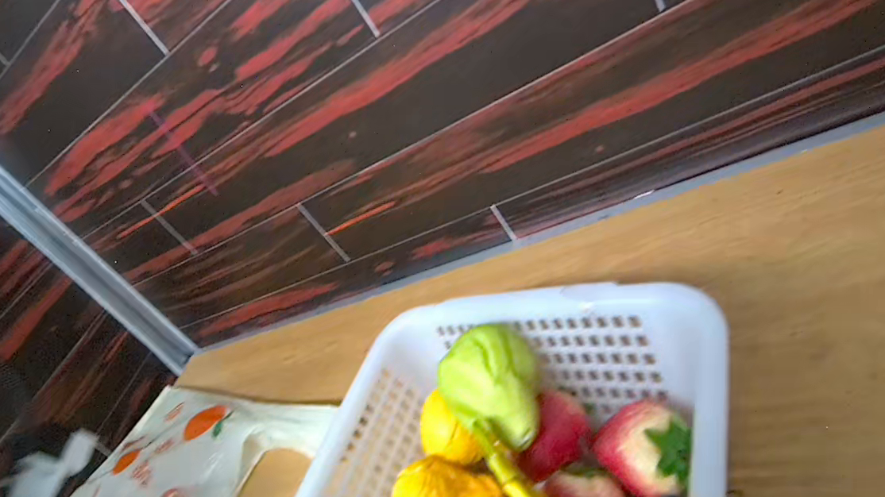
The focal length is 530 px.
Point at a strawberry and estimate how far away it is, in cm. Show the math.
Pixel: (641, 446)
Edges: (620, 481), (683, 421)
Apparent size = sqrt((683 - 620)^2 + (481 - 421)^2) = 87 px
Actual size ≈ 5.0 cm
Distance from the camera = focal length * actual size / apparent size = 530 * 5.0 / 87 = 30.5 cm
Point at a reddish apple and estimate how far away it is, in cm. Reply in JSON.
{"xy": [556, 446], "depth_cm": 34.3}
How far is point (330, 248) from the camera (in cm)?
73.6
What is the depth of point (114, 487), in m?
0.67
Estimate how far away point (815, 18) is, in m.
0.42
